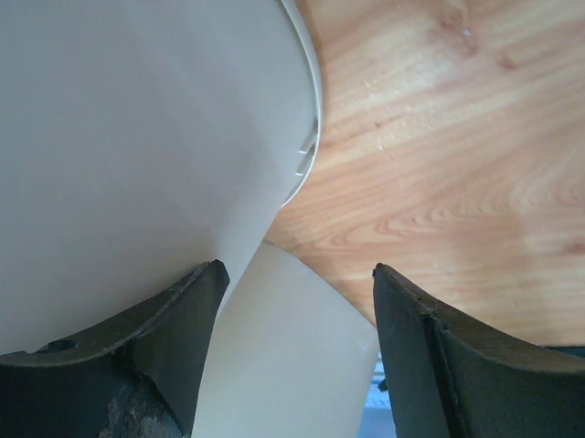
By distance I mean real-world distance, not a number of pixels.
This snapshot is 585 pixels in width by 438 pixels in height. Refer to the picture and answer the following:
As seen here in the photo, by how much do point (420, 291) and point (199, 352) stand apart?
0.069 m

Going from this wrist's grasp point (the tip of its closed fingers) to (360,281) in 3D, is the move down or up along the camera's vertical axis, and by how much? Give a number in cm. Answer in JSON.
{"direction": "down", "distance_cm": 3.8}

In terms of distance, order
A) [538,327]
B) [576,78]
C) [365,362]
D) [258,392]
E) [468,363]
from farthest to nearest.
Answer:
1. [365,362]
2. [538,327]
3. [258,392]
4. [576,78]
5. [468,363]

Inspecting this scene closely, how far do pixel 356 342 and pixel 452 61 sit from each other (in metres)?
0.263

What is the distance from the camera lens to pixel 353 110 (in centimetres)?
24.5

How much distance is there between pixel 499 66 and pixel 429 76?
0.035 metres

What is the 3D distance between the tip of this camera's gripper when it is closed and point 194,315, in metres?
0.047

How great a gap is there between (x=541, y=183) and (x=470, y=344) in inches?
8.11

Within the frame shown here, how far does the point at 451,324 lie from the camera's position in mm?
87

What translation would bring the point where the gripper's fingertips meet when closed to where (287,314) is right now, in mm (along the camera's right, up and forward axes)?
(-5, -62, 185)

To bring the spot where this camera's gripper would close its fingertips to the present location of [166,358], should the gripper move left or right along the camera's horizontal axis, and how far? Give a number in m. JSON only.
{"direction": "left", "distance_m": 0.029}

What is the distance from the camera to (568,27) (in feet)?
0.590

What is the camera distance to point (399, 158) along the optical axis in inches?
10.14

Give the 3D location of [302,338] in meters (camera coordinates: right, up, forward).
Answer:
(0.008, -0.102, 0.335)

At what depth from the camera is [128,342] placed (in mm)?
73

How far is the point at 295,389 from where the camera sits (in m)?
0.315

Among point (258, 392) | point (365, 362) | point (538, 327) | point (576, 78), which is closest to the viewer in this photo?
point (576, 78)

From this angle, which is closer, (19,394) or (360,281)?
(19,394)

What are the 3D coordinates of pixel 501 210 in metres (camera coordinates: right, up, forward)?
(0.138, 0.006, 0.259)

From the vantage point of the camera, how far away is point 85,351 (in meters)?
0.067

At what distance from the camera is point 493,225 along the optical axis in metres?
0.270

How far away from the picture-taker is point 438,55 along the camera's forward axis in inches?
8.14

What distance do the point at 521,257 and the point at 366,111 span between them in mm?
156

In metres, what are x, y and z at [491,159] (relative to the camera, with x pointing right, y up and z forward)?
(0.120, 0.036, 0.236)

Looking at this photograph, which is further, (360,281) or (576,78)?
(360,281)

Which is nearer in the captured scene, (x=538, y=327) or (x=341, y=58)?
(x=341, y=58)
